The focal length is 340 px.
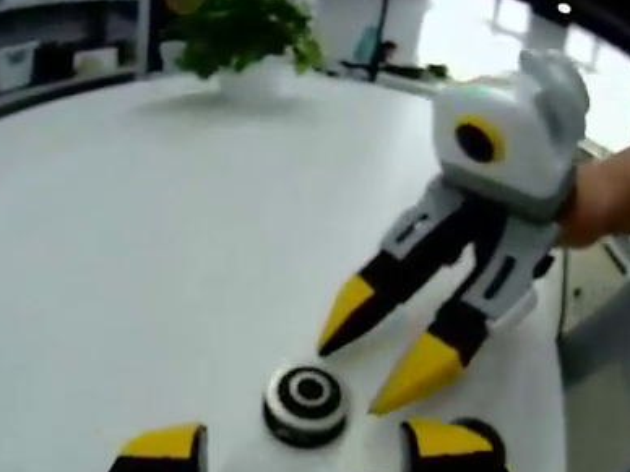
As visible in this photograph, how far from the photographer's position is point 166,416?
0.142 meters

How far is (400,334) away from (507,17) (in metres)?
5.409

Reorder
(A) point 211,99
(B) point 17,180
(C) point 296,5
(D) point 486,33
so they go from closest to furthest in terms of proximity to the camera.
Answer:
(B) point 17,180 → (C) point 296,5 → (A) point 211,99 → (D) point 486,33

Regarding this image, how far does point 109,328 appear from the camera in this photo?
7.05 inches

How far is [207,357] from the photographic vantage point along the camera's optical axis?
0.178m

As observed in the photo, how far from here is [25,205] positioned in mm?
276

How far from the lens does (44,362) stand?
5.69 inches

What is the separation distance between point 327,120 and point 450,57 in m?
4.624

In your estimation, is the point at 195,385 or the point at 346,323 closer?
the point at 195,385

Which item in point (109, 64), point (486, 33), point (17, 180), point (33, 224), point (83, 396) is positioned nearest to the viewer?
point (83, 396)

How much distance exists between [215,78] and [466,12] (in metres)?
4.598

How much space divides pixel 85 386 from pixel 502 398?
0.250m

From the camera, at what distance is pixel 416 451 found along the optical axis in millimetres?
79

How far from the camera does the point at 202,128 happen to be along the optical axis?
0.538 meters

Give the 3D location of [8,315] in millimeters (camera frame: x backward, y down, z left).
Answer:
(-162, 49, 209)

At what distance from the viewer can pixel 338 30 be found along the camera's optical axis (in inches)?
173.03

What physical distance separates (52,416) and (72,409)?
0.041 ft

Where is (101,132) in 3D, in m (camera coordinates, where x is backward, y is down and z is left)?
(-0.493, -0.187, 0.362)

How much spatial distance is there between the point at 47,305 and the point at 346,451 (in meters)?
0.210

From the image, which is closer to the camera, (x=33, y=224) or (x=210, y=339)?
(x=210, y=339)

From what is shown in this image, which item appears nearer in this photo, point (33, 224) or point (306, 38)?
point (33, 224)

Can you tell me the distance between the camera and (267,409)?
0.145m

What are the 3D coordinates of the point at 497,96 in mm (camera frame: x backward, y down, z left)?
(-131, -64, -82)
